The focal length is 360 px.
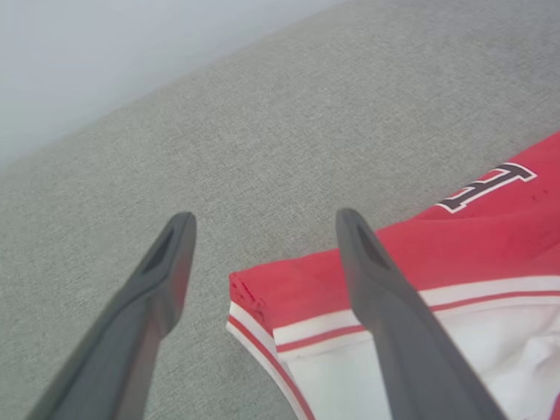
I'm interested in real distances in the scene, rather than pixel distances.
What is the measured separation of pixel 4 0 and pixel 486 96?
54.0 centimetres

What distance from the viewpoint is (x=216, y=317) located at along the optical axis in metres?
0.233

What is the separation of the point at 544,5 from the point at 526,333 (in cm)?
36.7

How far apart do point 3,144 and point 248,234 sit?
1.591 ft

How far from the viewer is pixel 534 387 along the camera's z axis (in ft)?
0.567

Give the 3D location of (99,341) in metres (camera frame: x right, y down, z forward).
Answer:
(-0.035, 0.025, 0.070)

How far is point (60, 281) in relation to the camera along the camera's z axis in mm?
267

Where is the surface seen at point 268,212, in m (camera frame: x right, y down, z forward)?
(-0.008, 0.002, 0.268)

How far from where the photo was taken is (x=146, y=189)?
30.2 cm

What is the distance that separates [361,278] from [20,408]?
0.251m

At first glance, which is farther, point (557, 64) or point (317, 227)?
point (557, 64)

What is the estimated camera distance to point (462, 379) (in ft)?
0.189

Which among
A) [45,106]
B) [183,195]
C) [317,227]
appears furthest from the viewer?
[45,106]

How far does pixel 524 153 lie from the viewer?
25.4cm

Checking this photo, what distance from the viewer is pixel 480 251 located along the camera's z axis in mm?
210

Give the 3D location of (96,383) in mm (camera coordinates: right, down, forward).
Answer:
(-32, 31, 64)

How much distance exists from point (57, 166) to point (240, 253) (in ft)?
0.738

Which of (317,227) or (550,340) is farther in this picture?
(317,227)

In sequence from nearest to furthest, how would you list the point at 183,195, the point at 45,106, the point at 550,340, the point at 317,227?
the point at 550,340, the point at 317,227, the point at 183,195, the point at 45,106

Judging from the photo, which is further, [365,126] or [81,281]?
[365,126]

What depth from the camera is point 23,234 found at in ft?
0.989

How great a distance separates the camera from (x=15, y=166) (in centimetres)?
36.5

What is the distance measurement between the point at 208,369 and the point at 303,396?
0.061 meters
